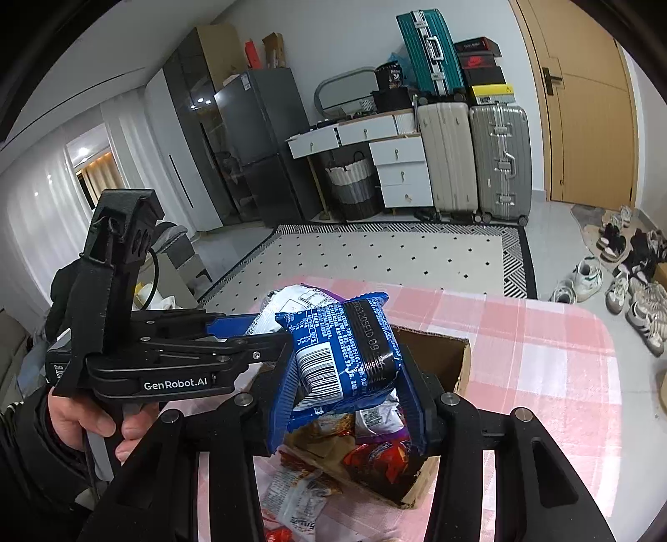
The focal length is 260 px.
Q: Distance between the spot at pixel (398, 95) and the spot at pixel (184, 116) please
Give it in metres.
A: About 2.49 m
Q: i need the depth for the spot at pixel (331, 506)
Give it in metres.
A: About 0.21 m
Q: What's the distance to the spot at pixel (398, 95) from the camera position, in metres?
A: About 1.32 m
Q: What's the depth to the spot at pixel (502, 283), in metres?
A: About 1.07 m
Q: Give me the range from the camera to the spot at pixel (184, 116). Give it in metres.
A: About 2.06 m
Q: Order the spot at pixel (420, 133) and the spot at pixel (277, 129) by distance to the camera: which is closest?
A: The spot at pixel (420, 133)
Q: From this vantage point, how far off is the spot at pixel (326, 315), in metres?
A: About 0.13 m
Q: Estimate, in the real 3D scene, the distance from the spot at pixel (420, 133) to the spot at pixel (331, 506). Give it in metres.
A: About 1.79 m
